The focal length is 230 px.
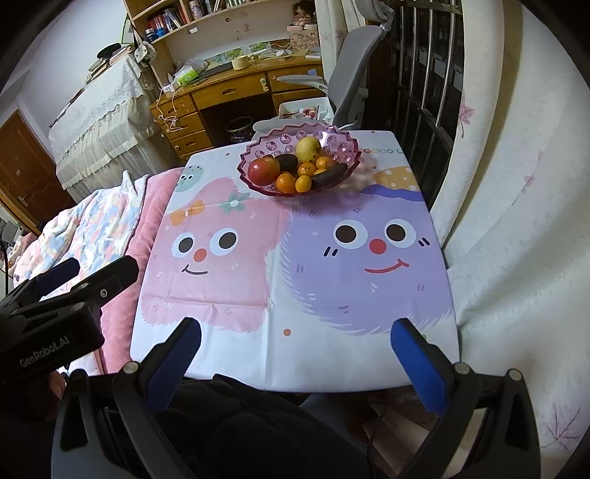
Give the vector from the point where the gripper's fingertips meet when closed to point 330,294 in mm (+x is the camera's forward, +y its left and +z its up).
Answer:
(250, -58, -34)

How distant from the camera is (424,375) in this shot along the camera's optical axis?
75 mm

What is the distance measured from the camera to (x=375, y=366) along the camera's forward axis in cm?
31.1

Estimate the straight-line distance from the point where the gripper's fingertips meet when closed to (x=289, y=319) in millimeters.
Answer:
253

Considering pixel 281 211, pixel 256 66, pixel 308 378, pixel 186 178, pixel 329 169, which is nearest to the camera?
pixel 308 378

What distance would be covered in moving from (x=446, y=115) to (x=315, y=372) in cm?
68.7

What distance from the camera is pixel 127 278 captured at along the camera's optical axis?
0.359 feet

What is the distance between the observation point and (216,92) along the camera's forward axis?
1043mm

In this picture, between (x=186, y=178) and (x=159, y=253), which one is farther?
(x=186, y=178)

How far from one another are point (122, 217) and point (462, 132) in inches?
45.66

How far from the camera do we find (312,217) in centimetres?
46.1

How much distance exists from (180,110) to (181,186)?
3.244ft

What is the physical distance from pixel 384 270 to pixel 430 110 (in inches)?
21.91

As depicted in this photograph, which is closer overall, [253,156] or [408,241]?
[408,241]

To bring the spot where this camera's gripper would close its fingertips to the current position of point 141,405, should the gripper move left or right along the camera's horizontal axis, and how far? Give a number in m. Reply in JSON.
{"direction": "left", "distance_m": 0.053}

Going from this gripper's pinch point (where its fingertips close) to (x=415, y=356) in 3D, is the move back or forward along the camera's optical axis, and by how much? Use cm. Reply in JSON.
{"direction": "back", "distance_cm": 4.4}

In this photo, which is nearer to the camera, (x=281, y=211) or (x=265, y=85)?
(x=281, y=211)

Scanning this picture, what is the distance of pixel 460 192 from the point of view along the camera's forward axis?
27.4 centimetres

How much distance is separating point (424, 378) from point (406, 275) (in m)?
0.330

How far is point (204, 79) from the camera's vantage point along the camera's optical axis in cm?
104.1

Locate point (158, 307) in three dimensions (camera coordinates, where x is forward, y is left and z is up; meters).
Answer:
(0.419, 0.302, -0.116)

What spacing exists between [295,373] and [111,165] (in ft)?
6.542

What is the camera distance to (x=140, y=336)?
0.391 meters

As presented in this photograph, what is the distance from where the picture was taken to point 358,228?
0.432m

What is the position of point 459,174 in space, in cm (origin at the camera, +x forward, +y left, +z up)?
(25.8, -24.5, 12.0)

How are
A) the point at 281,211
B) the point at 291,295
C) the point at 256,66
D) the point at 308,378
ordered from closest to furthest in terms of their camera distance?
1. the point at 308,378
2. the point at 291,295
3. the point at 281,211
4. the point at 256,66

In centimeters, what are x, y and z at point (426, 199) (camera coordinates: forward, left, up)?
(65.2, -43.9, 18.4)
